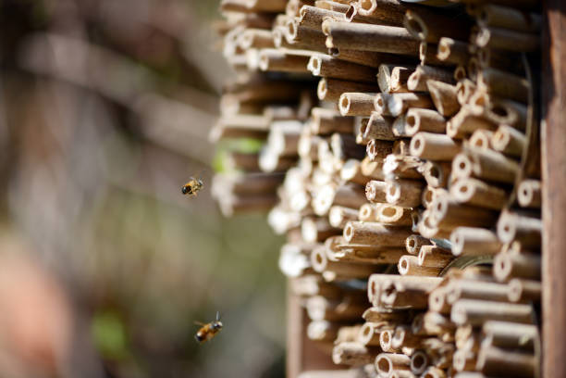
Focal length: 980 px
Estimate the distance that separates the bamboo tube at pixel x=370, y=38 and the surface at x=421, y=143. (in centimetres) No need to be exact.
Around 5 centimetres

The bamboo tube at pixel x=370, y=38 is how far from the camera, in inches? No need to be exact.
Around 15 inches

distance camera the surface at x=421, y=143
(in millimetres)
Around 352 millimetres

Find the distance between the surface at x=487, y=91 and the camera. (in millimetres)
Around 340 millimetres

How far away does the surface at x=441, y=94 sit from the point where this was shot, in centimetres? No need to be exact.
Around 36 centimetres

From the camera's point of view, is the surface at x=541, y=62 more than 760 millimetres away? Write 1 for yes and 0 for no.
0

